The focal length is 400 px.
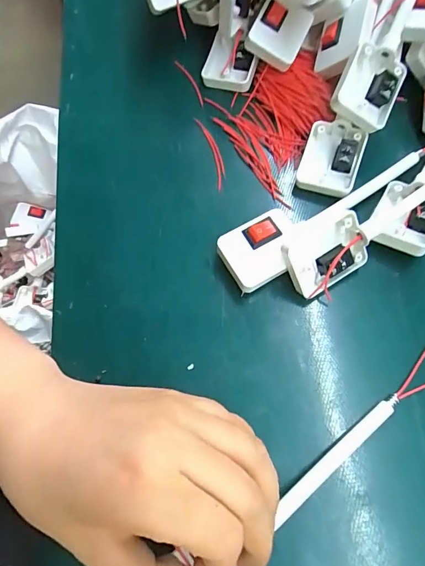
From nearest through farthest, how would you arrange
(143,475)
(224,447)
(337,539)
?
(143,475)
(224,447)
(337,539)

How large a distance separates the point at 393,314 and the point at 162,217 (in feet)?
0.52

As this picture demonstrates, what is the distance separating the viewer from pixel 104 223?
27.2 centimetres

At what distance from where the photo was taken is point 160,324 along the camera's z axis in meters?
0.24

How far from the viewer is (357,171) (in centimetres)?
26.5

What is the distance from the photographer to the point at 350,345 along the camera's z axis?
9.39 inches

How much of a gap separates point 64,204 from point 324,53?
0.714 ft

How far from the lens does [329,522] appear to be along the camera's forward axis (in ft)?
0.67

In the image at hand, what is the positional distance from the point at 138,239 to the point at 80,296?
53 mm

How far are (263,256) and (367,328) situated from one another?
0.251ft

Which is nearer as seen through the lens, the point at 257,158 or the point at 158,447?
the point at 158,447

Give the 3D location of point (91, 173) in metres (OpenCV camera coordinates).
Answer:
(-0.087, -0.079, 0.288)

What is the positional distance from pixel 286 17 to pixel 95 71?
157 millimetres

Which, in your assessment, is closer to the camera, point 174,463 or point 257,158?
point 174,463

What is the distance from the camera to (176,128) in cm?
30.0

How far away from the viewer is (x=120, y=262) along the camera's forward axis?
0.853ft

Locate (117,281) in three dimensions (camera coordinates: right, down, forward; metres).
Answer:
(-0.060, -0.001, 0.255)

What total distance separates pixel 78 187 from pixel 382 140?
0.22 m

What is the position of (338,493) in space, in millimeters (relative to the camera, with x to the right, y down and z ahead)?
(65, 108, 206)

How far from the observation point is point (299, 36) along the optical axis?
0.960 ft

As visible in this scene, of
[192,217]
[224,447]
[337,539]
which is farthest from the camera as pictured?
[192,217]

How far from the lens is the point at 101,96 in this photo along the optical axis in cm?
32.2

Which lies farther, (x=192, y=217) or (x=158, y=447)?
(x=192, y=217)
